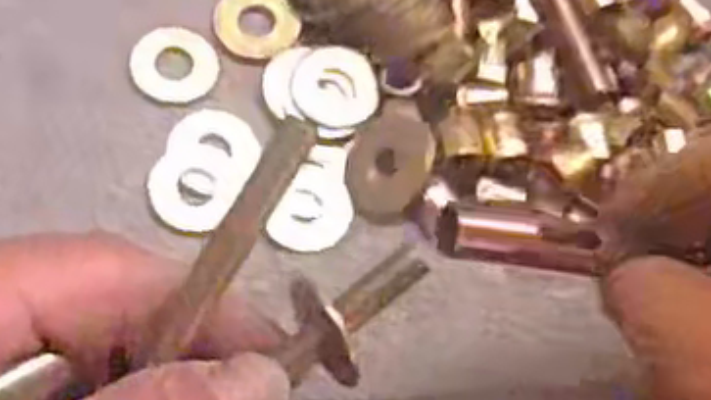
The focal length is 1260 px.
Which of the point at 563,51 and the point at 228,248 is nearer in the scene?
the point at 228,248

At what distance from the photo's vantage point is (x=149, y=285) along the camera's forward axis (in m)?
0.22

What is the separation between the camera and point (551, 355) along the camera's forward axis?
0.901 ft

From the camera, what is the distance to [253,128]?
0.29 meters

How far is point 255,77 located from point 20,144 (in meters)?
0.06

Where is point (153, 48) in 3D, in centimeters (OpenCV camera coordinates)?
(-4.7, -3.6, 29.3)

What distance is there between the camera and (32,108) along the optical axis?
28.2cm

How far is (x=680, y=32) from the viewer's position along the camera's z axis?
0.32 metres

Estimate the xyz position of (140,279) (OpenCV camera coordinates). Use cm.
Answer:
(-3.7, 1.4, 21.5)

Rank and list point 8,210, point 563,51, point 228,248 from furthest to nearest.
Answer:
point 563,51 > point 8,210 > point 228,248

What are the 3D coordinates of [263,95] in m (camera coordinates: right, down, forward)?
(-0.021, -0.024, 0.291)

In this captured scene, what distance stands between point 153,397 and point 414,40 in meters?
0.12

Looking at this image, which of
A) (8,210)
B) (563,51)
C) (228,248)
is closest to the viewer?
(228,248)

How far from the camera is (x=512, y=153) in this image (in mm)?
282

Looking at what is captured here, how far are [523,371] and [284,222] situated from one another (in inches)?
2.34

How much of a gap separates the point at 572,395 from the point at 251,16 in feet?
0.37

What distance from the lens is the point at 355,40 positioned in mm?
298

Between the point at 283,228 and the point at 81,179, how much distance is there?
4.7 centimetres

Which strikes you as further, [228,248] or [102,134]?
[102,134]

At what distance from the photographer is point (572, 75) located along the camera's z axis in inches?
11.72

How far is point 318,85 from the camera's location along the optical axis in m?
0.29
